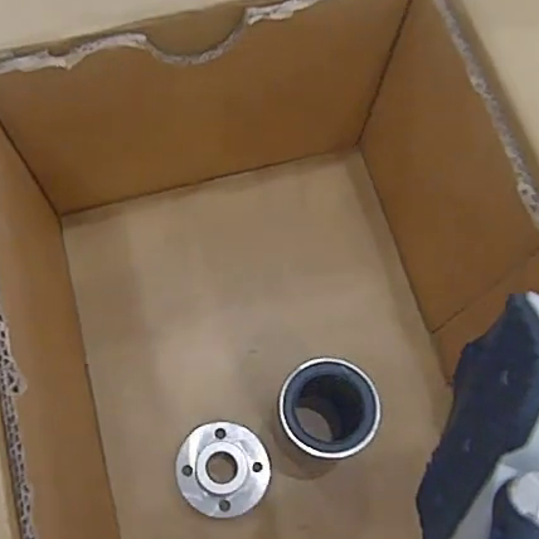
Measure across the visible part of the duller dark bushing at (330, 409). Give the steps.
True size: about 5.1 cm
Edge pixels: (278, 409), (380, 409)
Size in pixels = 380 - 278 = 102 px
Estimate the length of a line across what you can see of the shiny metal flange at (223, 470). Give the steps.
True size: about 5.8 cm
Edge pixels: (175, 470), (271, 470)
Size in pixels = 271 - 175 = 96 px
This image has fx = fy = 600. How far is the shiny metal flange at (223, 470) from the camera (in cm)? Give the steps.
Depth = focal length * true size / size in pixels = 600 * 5.8 / 96 = 36.2 cm
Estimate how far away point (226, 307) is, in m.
0.39
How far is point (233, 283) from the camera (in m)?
0.40
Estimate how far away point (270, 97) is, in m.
0.34
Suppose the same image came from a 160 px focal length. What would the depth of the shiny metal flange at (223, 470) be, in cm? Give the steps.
Depth = focal length * true size / size in pixels = 160 * 5.8 / 96 = 9.7 cm
